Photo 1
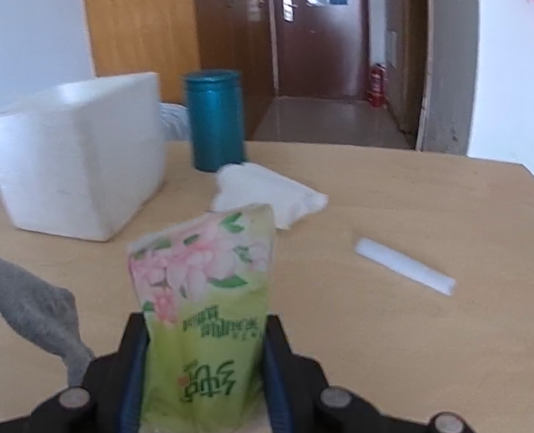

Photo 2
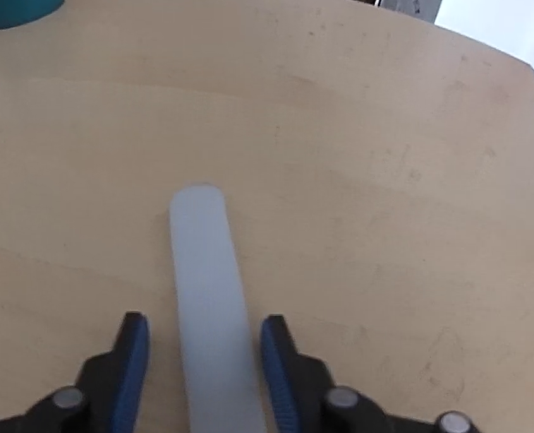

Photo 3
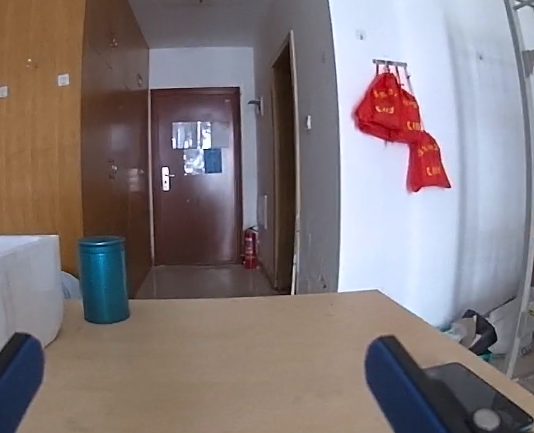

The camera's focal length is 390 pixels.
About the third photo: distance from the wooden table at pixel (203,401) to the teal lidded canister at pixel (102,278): 1.0 feet
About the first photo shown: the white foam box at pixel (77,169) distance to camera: 1.2 feet
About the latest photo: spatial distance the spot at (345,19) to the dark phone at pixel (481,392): 6.1 feet
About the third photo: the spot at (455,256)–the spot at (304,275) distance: 3.2 feet
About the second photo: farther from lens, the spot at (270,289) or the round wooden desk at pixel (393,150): the round wooden desk at pixel (393,150)
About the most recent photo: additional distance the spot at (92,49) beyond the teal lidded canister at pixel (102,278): 4.1 feet
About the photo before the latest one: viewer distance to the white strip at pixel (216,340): 0.4 feet
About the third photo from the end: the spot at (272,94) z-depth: 12.8 feet
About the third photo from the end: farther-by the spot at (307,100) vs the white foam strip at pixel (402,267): 12.0 feet
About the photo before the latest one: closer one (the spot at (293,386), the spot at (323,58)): the spot at (293,386)
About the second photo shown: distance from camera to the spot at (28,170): 0.5 feet
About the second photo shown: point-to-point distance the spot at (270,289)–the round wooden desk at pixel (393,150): 0.4 feet
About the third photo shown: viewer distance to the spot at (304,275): 8.3 feet
